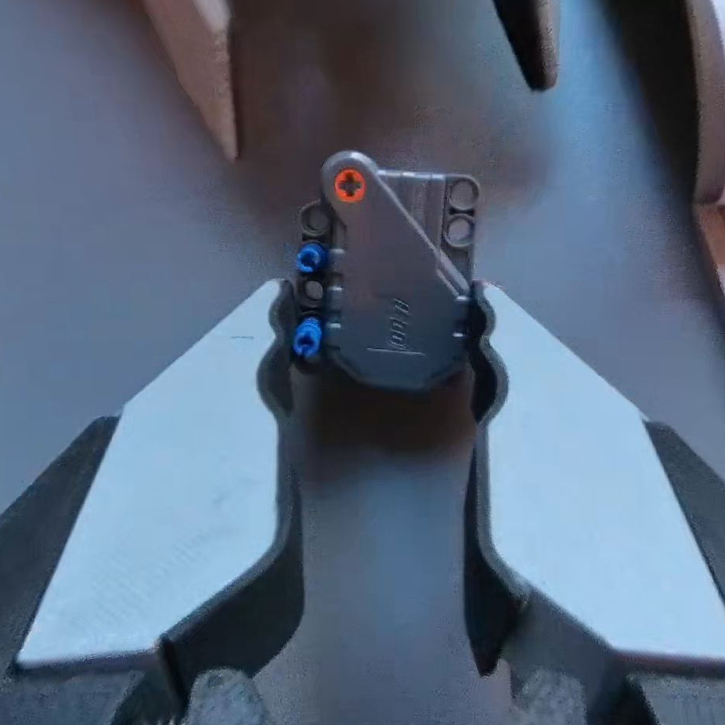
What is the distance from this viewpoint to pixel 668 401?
141 millimetres

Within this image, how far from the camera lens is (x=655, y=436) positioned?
0.294 ft

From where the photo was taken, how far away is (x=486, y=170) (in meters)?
0.169

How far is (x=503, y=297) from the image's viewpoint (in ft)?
0.405

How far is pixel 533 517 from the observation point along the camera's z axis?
77 mm

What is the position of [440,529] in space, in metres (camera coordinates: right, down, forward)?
(0.019, 0.039, 0.149)

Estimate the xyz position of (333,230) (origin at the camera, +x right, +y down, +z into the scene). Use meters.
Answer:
(-0.006, -0.029, 0.137)

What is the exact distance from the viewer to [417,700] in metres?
0.142

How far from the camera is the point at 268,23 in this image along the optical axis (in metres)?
0.204

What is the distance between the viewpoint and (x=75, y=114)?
0.219m

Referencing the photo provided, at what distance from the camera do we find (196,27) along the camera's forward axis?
12.1 cm
